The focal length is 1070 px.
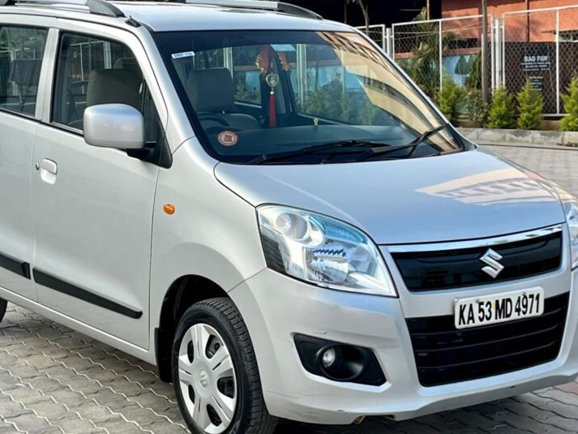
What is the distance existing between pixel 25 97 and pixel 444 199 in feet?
8.48

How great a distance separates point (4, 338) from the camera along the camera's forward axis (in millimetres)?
6416

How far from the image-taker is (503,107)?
63.1ft

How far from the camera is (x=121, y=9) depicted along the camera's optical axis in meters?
5.07

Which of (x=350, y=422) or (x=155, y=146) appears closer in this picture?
(x=350, y=422)

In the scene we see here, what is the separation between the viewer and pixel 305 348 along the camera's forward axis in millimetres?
3808

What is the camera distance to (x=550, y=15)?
2125cm

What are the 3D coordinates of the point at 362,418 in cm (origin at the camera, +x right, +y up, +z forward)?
(27, -73, 387)

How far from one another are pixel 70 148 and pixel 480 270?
2.16 metres

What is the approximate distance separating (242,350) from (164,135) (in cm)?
105

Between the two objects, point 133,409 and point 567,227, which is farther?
point 133,409

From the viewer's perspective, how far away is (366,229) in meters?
3.85

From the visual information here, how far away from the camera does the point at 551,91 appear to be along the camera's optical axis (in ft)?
63.6

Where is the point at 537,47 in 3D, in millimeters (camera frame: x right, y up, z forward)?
(4491, 3068, 19411)

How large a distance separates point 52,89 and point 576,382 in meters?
3.02

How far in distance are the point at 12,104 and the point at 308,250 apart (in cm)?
259

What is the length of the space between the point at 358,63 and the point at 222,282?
1.73 meters

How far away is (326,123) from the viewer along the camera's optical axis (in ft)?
15.9

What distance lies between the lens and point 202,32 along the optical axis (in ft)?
16.2

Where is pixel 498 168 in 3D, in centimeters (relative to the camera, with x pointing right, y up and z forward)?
(91, 21, 464)

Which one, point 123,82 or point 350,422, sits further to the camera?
point 123,82
